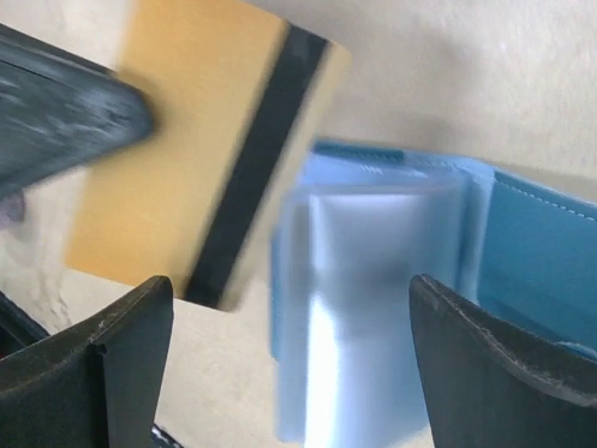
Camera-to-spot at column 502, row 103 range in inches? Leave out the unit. 6.5
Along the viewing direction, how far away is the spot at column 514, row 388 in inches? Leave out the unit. 3.1
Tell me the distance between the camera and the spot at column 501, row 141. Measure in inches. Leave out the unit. 6.6
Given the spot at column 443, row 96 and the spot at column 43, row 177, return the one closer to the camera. spot at column 43, row 177
